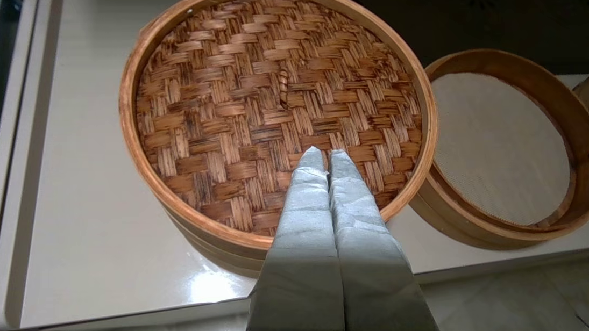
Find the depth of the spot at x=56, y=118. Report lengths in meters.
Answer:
0.412 m.
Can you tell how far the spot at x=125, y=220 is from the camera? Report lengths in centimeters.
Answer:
I'd estimate 38.3 cm.
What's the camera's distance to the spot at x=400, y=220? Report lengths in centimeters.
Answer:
Its depth is about 42.7 cm.
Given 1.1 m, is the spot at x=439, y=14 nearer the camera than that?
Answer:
Yes.
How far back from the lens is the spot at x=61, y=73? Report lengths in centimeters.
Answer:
Roughly 43.1 cm.
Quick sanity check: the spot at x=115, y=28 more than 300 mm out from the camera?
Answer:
Yes.
